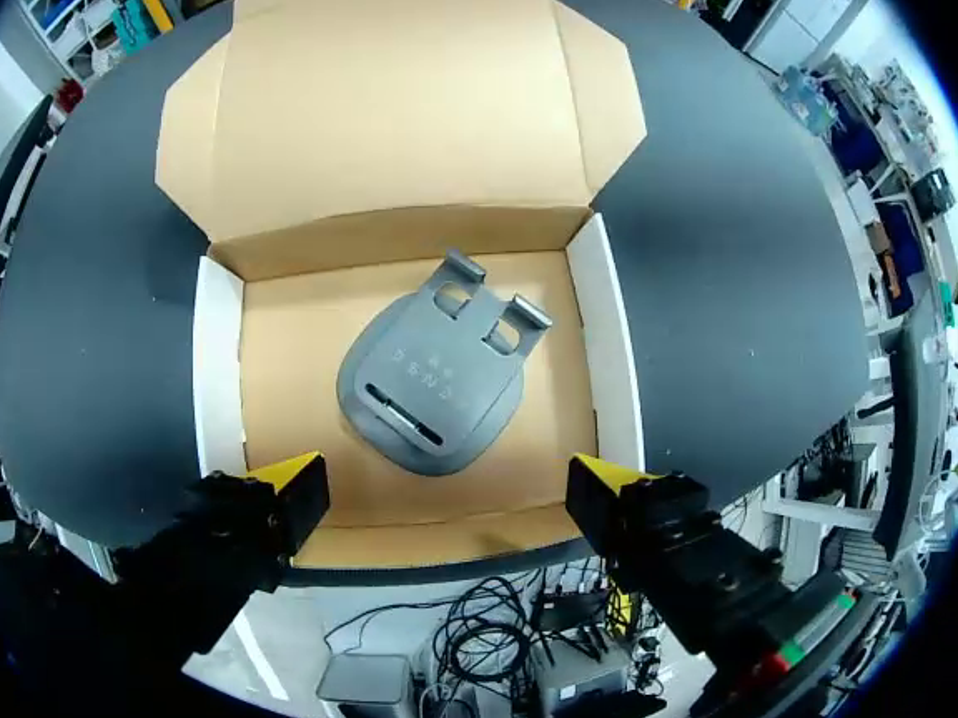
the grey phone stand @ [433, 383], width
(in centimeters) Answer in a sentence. The real-world width of the grey phone stand @ [433, 383] is close to 8.3 centimetres.
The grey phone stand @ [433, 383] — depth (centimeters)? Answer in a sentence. Looking through the camera, the grey phone stand @ [433, 383] is about 14.9 centimetres away.
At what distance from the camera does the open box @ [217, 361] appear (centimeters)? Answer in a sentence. Looking through the camera, the open box @ [217, 361] is about 14.7 centimetres away.
